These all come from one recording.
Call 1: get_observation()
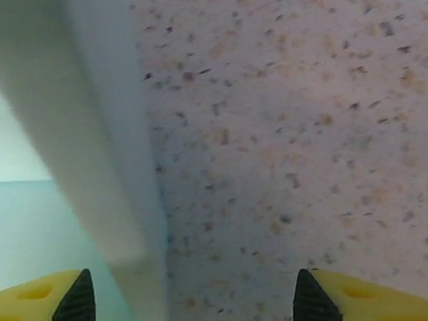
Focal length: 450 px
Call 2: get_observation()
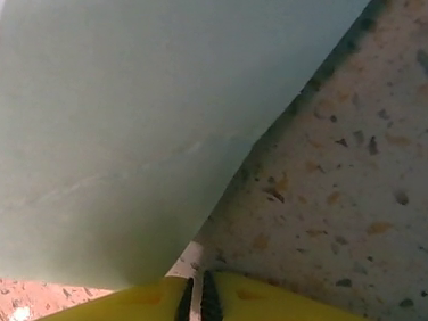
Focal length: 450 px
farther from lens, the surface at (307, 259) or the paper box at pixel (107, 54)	the surface at (307, 259)
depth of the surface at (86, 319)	7.0 centimetres
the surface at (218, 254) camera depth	9.1 centimetres
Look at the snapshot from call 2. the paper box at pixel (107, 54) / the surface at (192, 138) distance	1.9 centimetres
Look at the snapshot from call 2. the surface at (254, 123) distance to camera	6.7 centimetres
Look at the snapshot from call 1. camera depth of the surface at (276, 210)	12.3 centimetres
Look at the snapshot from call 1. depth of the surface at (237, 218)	12.3 centimetres
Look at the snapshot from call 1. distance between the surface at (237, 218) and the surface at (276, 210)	1.1 centimetres
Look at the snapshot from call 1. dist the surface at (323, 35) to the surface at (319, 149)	3.4 centimetres
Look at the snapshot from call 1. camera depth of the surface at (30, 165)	12.9 centimetres
